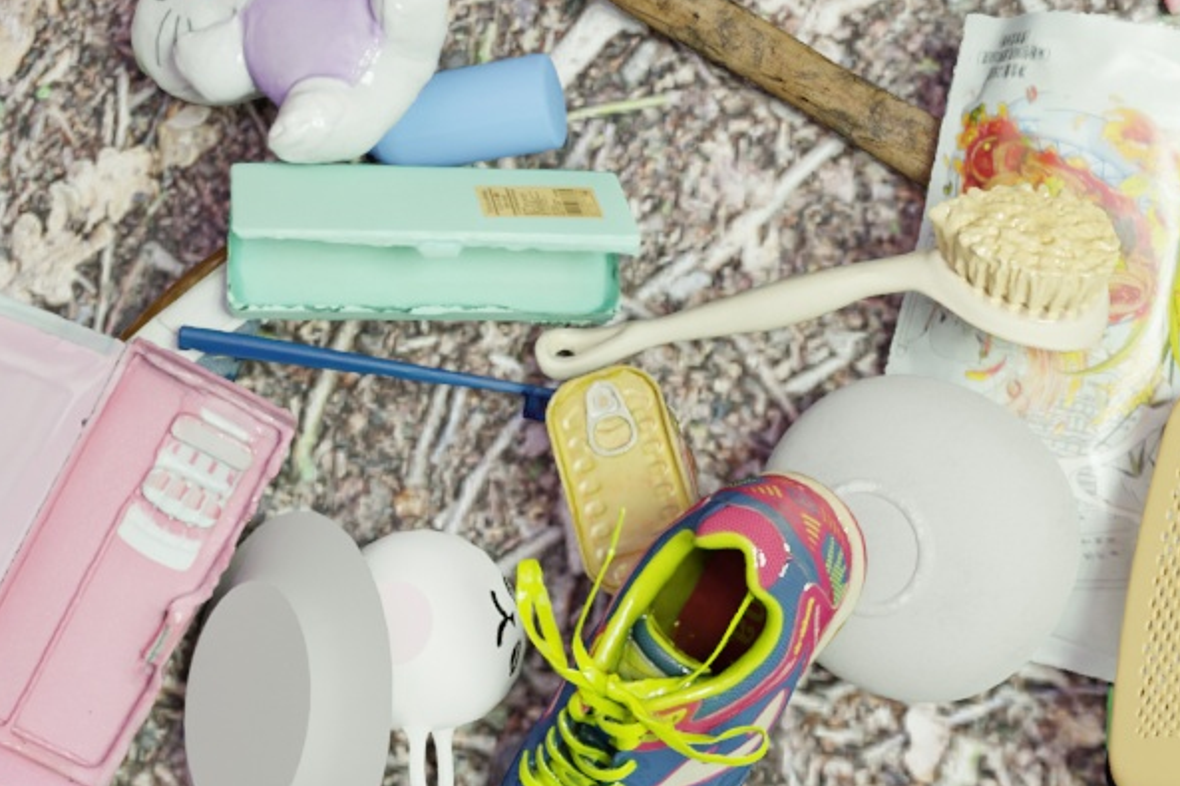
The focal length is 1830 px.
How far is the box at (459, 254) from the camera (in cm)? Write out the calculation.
Edge pixels: (226, 239), (640, 246)
Actual span across the view ~ 19.1 cm
Apparent span = sqrt((640 - 226)**2 + (246 - 239)**2) = 414 px
Distance from the camera = focal length * actual span / apparent span = 1830 * 19.1 / 414 = 84.4 cm
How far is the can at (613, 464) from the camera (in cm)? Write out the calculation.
Edge pixels: (567, 381), (615, 593)
Actual span across the view ~ 9.7 cm
Apparent span = sqrt((615 - 567)**2 + (593 - 381)**2) = 217 px
Distance from the camera = focal length * actual span / apparent span = 1830 * 9.7 / 217 = 81.8 cm
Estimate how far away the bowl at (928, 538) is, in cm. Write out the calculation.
Edge pixels: (912, 375), (912, 706)
Actual span across the view ~ 13.5 cm
Apparent span = 706 - 375 = 331 px
Distance from the camera = focal length * actual span / apparent span = 1830 * 13.5 / 331 = 74.6 cm
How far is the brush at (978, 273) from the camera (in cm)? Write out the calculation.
Edge pixels: (536, 340), (1108, 310)
Actual span across the view ~ 24.5 cm
Apparent span = sqrt((1108 - 536)**2 + (340 - 310)**2) = 573 px
Distance from the camera = focal length * actual span / apparent span = 1830 * 24.5 / 573 = 78.2 cm
